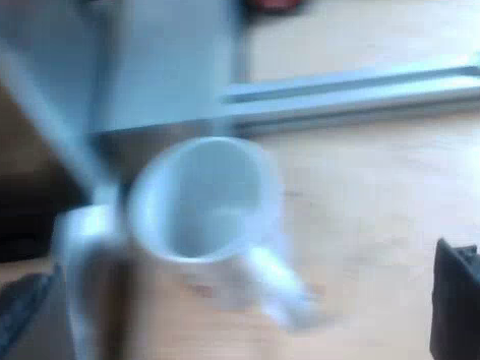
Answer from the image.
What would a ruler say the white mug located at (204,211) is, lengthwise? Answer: 11.3 cm.
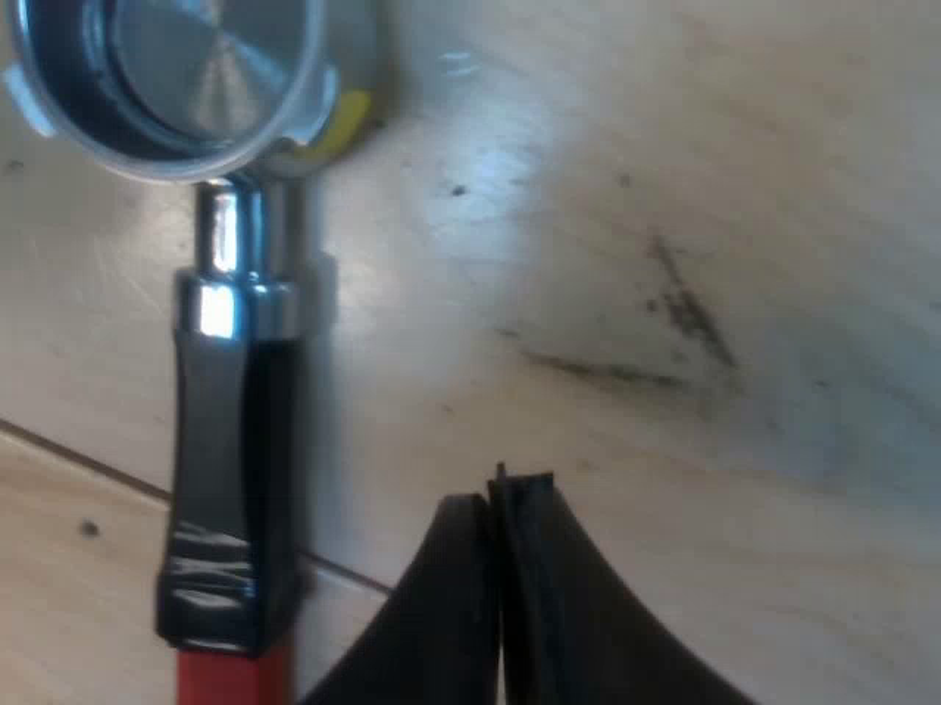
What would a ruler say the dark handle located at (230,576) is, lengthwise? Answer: 6.8 cm.
